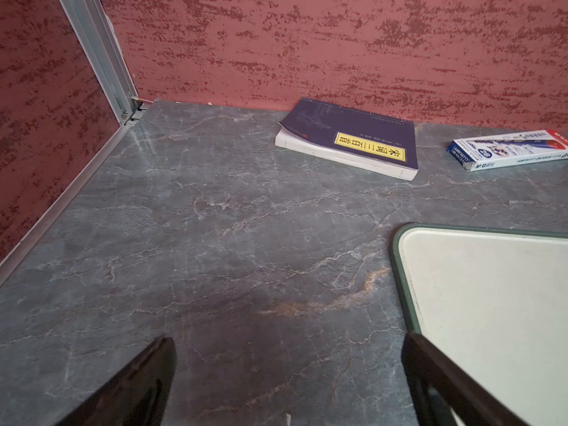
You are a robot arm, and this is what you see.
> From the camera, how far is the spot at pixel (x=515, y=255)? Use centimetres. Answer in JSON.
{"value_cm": 23.0}
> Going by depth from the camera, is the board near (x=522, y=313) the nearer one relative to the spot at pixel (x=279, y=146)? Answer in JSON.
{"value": true}
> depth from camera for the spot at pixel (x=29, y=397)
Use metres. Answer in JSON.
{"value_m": 0.156}
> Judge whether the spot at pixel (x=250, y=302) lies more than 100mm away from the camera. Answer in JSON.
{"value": true}
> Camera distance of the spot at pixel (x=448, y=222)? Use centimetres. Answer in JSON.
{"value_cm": 25.9}
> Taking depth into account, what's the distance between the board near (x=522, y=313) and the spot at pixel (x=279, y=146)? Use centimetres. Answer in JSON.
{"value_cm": 29.5}
